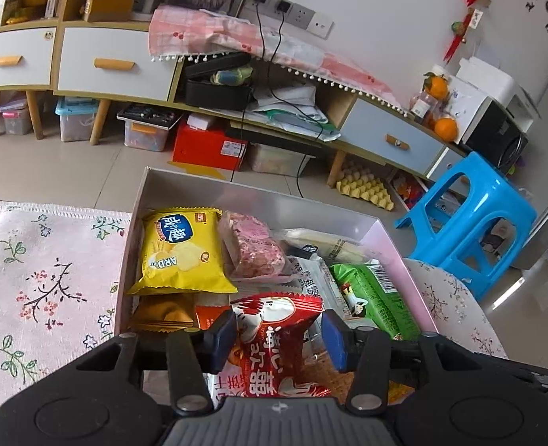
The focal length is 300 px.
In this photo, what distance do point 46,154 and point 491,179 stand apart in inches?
54.78

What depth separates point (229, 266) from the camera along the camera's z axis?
0.190 metres

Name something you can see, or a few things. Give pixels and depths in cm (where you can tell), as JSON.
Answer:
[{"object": "red shoebox", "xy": [210, 145], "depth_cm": 89.4}, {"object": "floral cloth", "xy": [23, 287]}, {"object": "pink box", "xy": [392, 248], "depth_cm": 29.5}, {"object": "blue stool", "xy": [475, 224], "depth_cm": 75.8}, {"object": "red packet", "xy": [277, 347], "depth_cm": 13.8}]

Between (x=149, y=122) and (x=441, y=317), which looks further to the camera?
(x=149, y=122)

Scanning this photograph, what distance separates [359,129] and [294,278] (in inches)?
33.61

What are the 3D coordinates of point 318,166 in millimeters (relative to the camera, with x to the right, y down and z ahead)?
(188, -239, 1231)

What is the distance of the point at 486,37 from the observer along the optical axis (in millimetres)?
931

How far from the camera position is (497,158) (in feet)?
3.512

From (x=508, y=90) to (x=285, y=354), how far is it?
51.02 inches

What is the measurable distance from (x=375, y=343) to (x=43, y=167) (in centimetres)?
95.2

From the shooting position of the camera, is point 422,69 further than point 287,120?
Yes

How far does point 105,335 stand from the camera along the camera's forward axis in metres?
0.159

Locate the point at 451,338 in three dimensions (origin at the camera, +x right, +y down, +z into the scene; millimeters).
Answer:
(215, 135, 288)

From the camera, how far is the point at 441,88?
0.965 meters

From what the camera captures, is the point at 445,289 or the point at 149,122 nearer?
the point at 445,289

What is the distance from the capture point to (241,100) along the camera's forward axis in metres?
0.814

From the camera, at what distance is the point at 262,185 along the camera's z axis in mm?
975

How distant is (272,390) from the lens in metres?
0.125
